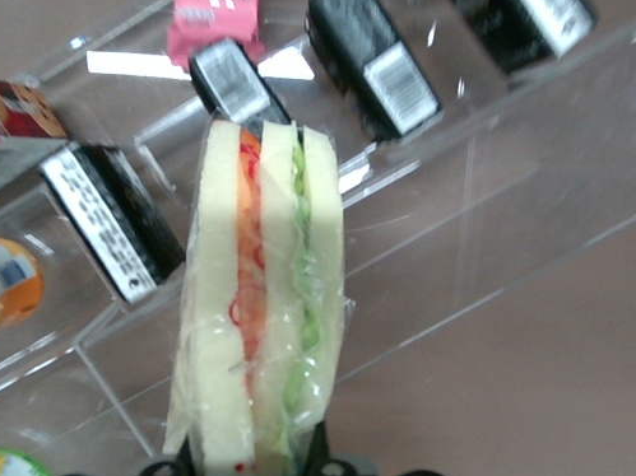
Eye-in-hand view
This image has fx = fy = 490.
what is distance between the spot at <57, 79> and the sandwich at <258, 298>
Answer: approx. 300mm
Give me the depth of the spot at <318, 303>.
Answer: approx. 133mm
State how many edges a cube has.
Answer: Twelve edges
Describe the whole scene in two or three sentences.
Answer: A plastic-wrapped sandwich with white bread and red and green fillings stands upright in the foreground, with dark gripper parts at the bottom edge. Behind it, several small black packages with barcode labels, a pink package and other colourful items sit in and around clear plastic compartments. The surface beneath is plain and brownish.
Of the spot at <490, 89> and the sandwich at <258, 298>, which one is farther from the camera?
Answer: the spot at <490, 89>
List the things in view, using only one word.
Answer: Groceries
